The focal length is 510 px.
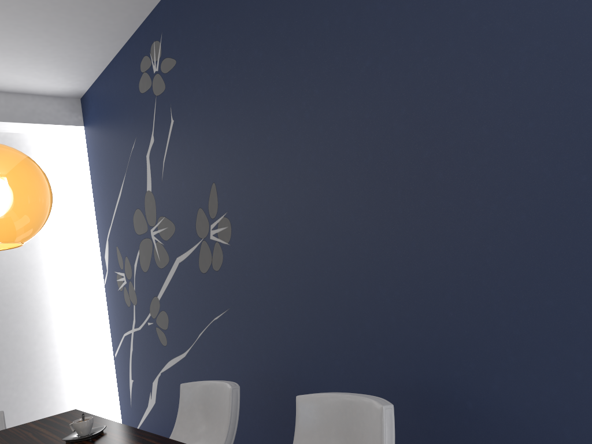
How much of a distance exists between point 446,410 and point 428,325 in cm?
35

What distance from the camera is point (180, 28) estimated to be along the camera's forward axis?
3.63 meters

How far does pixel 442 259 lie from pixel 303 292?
0.91m

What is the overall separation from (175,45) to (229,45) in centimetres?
73

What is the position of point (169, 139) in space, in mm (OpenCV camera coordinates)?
(-960, -627, 3877)

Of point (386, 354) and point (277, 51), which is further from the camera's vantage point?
point (277, 51)

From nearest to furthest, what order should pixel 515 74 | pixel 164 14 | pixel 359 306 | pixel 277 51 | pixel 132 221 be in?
pixel 515 74 → pixel 359 306 → pixel 277 51 → pixel 164 14 → pixel 132 221

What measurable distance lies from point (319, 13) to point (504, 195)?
4.36 ft

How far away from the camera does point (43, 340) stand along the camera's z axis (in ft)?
16.4

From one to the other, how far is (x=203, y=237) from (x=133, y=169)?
4.17 feet

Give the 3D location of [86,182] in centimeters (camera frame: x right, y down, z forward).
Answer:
(-226, -42, 554)

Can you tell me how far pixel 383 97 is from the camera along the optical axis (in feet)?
7.45

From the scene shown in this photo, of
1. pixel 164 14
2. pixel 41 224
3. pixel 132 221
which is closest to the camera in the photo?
pixel 41 224

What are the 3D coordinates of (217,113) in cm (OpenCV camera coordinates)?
(-51, -70, 333)

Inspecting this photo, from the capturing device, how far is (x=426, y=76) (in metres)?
2.09

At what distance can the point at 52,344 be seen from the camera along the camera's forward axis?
5.04m

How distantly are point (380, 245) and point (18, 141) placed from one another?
14.4ft

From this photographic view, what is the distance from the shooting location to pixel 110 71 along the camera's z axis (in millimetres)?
4682

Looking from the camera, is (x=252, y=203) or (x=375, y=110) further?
(x=252, y=203)

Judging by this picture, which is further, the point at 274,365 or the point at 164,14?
the point at 164,14

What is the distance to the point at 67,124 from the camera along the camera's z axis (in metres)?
5.23

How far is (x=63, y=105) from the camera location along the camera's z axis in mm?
5242

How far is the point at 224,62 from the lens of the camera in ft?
10.6
